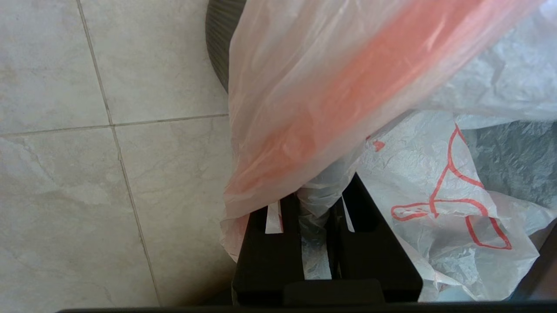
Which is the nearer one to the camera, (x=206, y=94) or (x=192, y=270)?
(x=206, y=94)

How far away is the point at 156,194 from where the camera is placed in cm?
39.5

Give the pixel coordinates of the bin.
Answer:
[217,39]

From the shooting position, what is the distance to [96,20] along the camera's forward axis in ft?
0.945

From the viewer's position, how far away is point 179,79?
0.342 m

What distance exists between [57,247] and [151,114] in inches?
8.83

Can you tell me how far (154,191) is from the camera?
39.2 cm

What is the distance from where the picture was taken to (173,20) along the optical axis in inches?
12.30

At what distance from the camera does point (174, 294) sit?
0.486 metres

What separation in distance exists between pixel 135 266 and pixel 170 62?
31.2 centimetres

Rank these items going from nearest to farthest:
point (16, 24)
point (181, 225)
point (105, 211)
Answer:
point (16, 24) < point (105, 211) < point (181, 225)

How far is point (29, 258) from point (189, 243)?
201mm

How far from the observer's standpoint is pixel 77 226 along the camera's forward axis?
374mm

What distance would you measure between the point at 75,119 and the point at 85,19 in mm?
109

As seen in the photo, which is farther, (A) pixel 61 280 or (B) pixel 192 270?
(B) pixel 192 270

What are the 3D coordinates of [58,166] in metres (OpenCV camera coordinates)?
(-0.261, 0.007, 0.334)

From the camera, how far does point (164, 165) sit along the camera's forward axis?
1.250 ft

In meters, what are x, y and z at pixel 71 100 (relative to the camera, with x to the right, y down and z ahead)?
(-0.228, -0.066, 0.310)
